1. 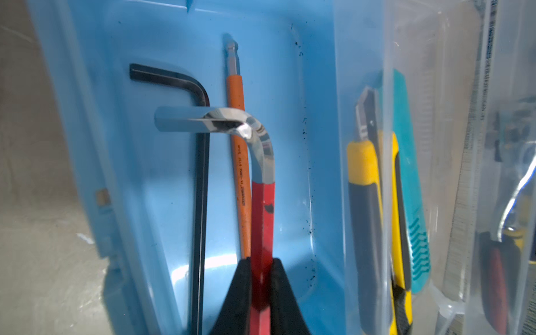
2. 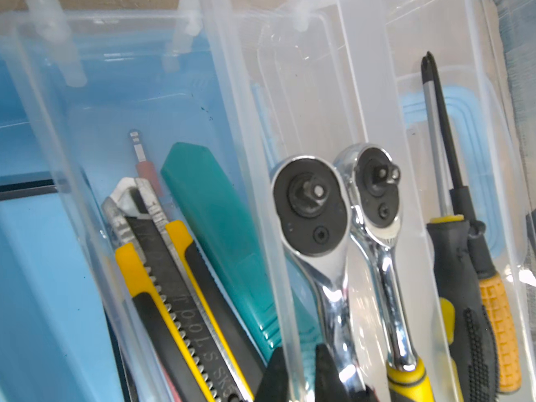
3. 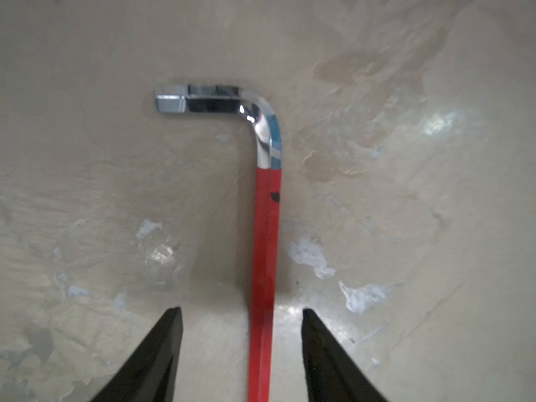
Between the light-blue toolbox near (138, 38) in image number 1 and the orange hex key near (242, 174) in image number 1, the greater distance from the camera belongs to the orange hex key.
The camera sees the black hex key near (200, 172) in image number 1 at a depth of 13 centimeters.
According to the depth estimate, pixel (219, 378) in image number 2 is 11 centimeters from the camera.
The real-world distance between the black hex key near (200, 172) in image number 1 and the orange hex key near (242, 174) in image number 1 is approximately 3 centimeters.
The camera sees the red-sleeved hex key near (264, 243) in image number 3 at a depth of 9 centimeters.
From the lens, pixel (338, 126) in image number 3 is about 10 centimeters away.
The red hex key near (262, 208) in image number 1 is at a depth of 8 centimeters.
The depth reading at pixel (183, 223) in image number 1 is 13 centimeters.
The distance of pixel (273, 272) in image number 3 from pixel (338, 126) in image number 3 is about 6 centimeters.
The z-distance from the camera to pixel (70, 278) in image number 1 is 11 centimeters.
